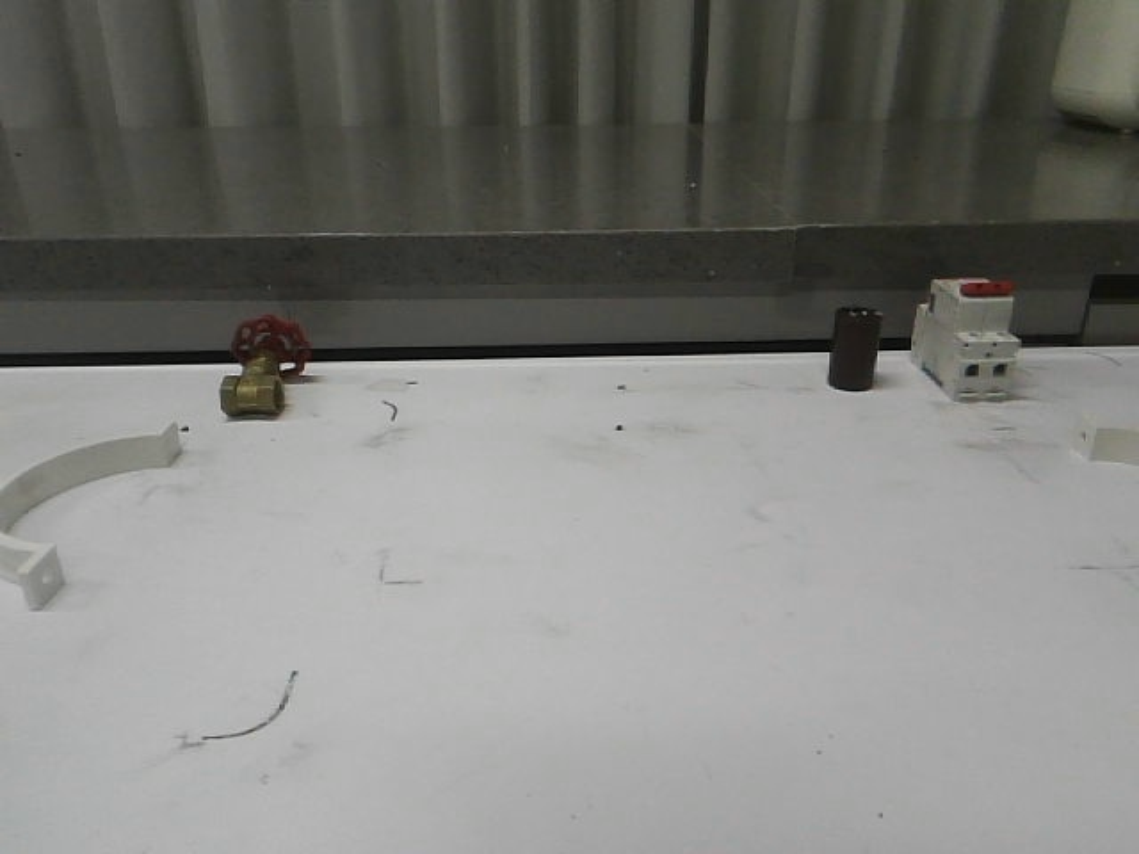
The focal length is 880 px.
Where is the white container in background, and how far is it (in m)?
(1095, 72), 1.014 m
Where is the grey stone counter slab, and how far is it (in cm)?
(89, 210), 128.8 cm
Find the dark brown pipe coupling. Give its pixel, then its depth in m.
(855, 349), 0.577 m
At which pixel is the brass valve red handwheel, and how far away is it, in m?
(264, 342), 0.602 m
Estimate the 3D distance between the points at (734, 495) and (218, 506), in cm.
27.7
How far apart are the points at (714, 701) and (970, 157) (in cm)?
113.8
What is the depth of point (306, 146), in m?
1.30
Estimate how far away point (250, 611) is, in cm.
38.6
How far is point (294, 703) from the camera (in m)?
0.33
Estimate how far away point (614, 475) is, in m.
0.50
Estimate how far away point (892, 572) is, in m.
0.41
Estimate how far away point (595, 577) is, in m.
0.41
